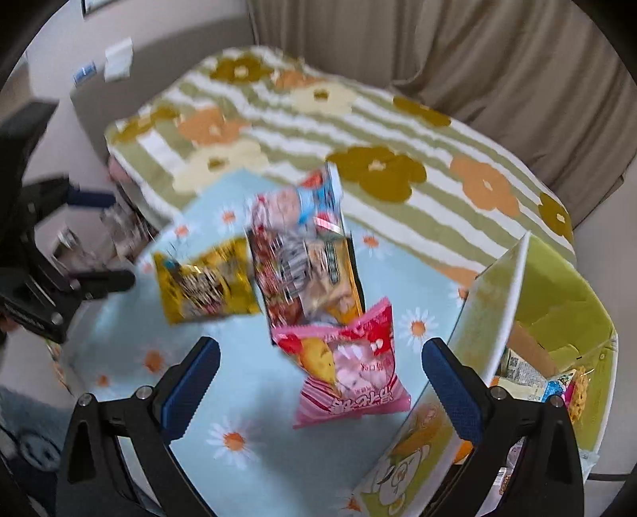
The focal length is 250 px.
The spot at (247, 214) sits 31 cm from the camera.
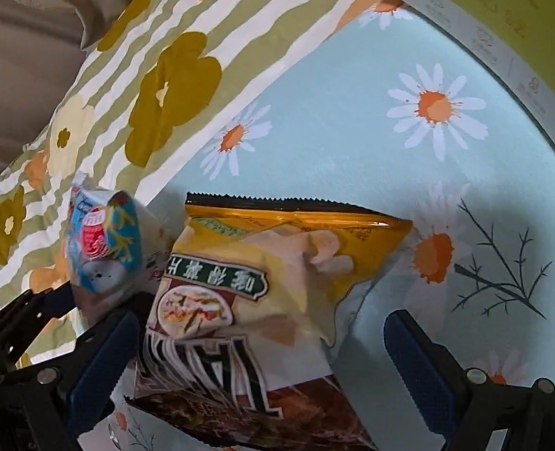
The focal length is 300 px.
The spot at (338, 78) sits 16 cm from the camera.
